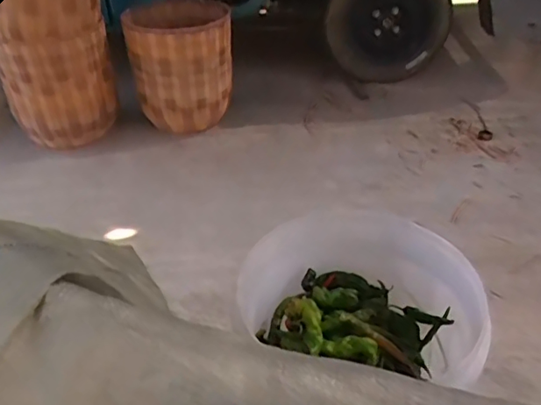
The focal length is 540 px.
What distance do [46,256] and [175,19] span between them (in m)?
1.512

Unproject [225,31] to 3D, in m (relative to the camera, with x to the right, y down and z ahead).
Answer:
(-0.136, -0.518, 1.636)

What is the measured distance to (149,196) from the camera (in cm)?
145.6

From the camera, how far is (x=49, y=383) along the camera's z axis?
0.383m

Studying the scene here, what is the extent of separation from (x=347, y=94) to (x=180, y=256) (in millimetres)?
1042

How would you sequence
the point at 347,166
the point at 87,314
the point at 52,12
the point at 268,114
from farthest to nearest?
the point at 268,114
the point at 347,166
the point at 52,12
the point at 87,314

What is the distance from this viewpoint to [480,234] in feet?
4.632

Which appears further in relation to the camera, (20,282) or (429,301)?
(429,301)

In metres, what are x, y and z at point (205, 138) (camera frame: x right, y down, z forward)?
(-0.217, -0.216, 1.806)

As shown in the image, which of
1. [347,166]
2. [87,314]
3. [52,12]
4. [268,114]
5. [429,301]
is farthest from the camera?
[268,114]

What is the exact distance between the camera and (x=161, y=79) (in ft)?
5.345

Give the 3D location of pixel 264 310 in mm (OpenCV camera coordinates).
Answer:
(-7, 131, 654)

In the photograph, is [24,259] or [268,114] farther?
[268,114]

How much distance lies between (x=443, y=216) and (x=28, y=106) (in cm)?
125.4

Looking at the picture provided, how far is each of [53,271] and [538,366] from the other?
973 millimetres

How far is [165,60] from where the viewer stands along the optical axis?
1.584m

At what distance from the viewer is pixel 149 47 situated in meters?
1.563

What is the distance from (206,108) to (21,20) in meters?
0.577

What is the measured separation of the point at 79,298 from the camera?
0.404 metres

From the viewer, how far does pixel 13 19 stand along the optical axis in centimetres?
142.2

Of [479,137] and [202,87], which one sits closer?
[202,87]

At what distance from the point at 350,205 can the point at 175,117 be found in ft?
2.046

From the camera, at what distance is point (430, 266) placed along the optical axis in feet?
2.100
